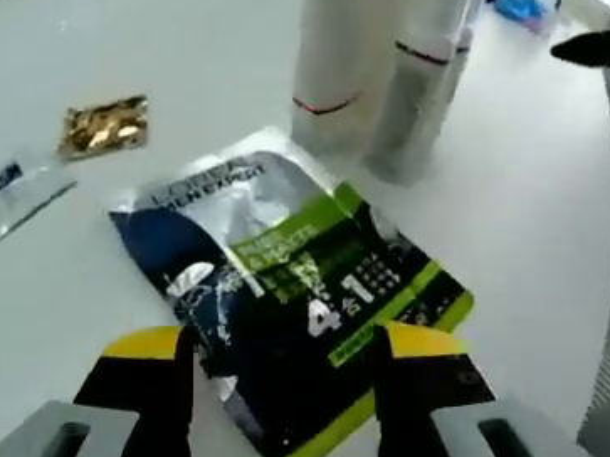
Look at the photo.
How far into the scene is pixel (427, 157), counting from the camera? Approx. 0.221 metres.
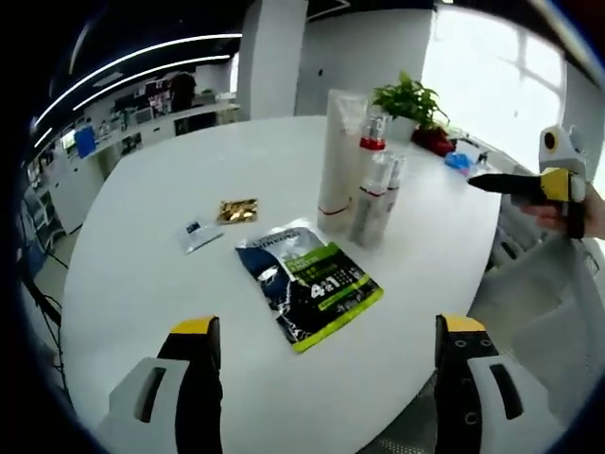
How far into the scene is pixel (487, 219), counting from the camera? Approx. 0.396 metres.
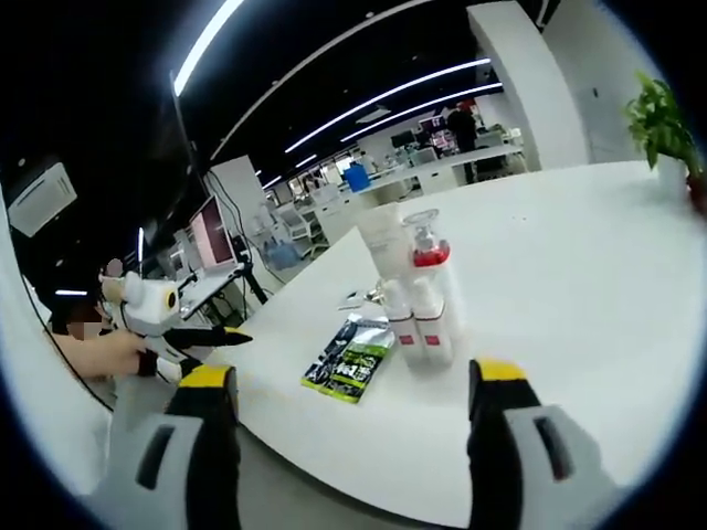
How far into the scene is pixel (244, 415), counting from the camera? Approx. 0.273 metres.
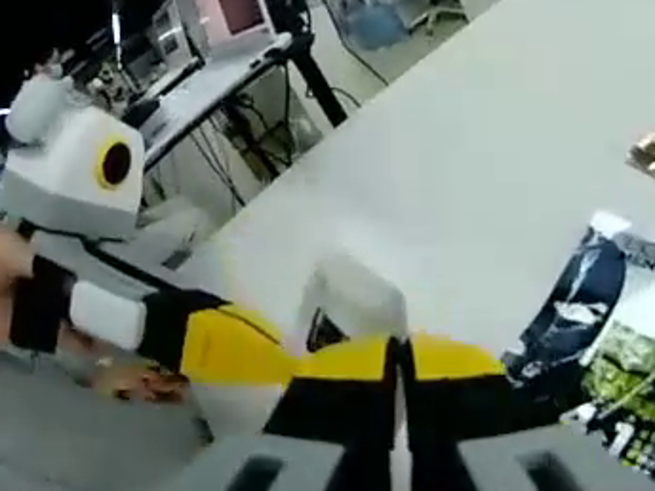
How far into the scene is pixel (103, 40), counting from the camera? Approx. 4.177 metres.
